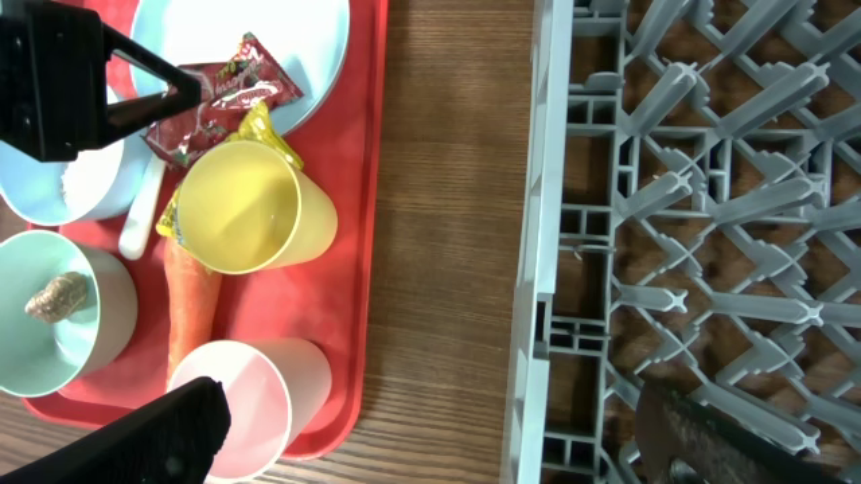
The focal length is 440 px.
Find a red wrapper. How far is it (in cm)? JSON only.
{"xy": [246, 81], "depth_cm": 30.6}
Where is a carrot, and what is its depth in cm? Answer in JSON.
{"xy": [193, 281], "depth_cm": 30.1}
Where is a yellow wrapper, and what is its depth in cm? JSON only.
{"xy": [256, 129], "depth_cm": 29.2}
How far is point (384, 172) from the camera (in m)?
0.319
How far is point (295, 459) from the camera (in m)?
0.297
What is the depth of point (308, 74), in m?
0.329
